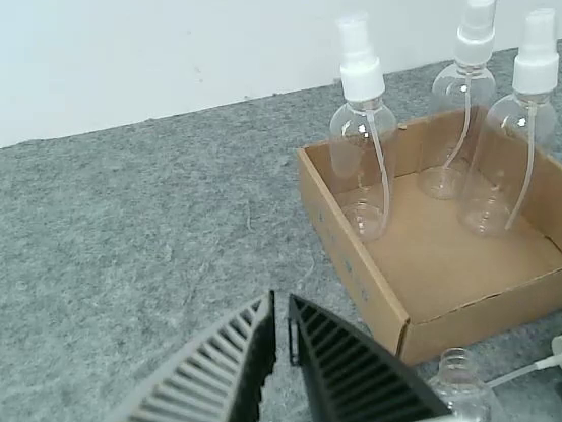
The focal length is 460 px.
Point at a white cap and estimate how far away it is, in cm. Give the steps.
Position in the image: (362, 78)
Endpoints: (341, 61), (374, 55)
Size in pixels = √((374 − 341)² + (61 − 55)²) = 34 px
Real size ≈ 2.2 cm
Depth = focal length × real size / size in pixels = 460 × 2.2 / 34 = 29.8 cm
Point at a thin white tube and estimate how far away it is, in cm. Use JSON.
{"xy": [520, 197], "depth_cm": 37.1}
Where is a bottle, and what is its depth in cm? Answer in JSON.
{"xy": [463, 87], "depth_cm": 36.9}
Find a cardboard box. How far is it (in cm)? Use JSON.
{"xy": [432, 287], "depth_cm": 36.1}
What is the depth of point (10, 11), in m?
0.454
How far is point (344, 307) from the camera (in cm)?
35.8
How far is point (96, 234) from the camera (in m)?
0.417
